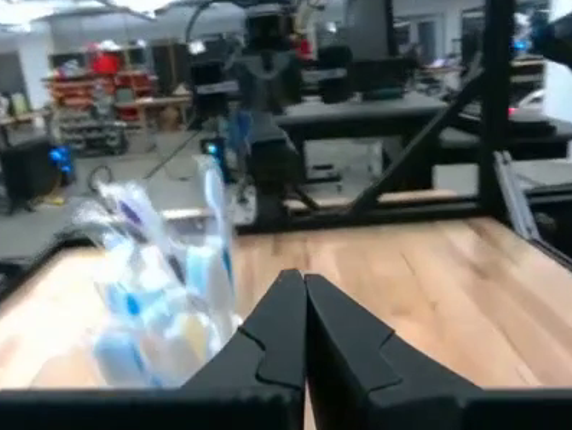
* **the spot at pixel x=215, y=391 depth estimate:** 4 centimeters
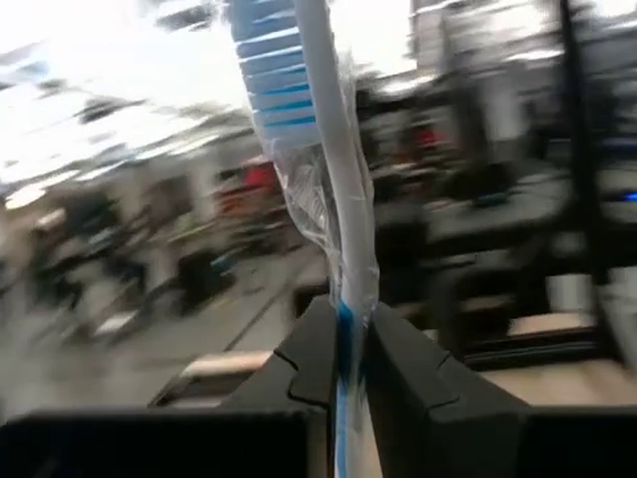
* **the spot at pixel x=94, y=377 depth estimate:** 328 centimeters
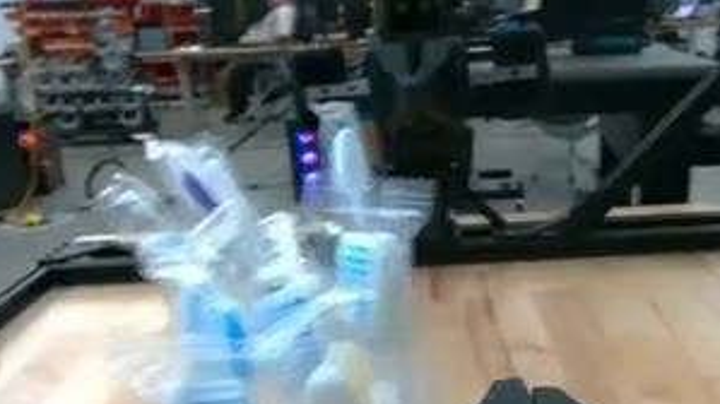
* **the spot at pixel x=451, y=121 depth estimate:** 49 centimeters
